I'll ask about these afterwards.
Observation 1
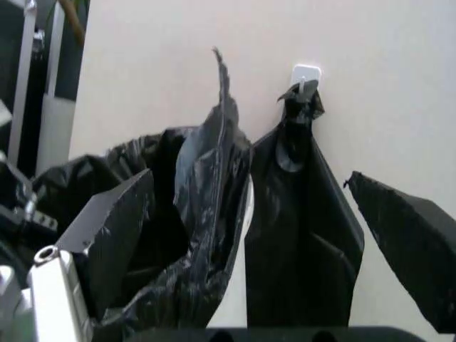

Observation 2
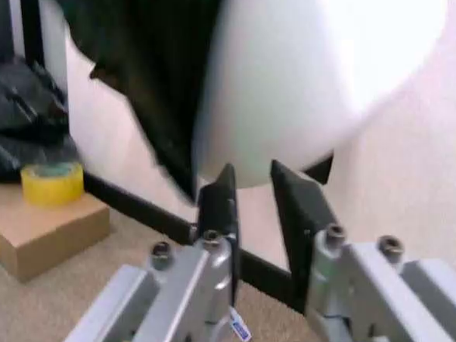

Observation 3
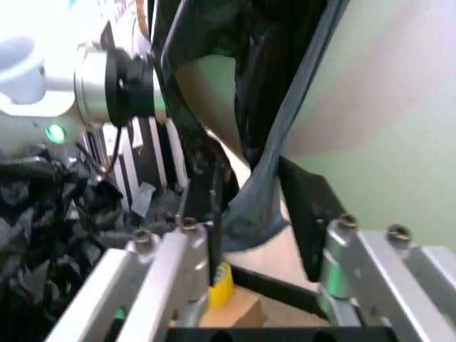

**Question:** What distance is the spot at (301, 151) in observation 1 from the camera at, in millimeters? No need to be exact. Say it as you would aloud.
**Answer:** Three hundred ninety-eight millimetres.

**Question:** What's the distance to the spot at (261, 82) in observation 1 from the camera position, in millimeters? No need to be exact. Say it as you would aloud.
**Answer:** Four hundred fifty millimetres.

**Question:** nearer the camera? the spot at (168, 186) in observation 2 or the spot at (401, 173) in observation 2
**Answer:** The spot at (401, 173) in observation 2.

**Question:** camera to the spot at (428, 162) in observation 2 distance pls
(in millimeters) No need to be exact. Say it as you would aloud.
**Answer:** Three hundred fifty-one millimetres.

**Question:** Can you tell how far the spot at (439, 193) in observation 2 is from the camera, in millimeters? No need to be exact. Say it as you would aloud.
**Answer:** Three hundred forty-nine millimetres.

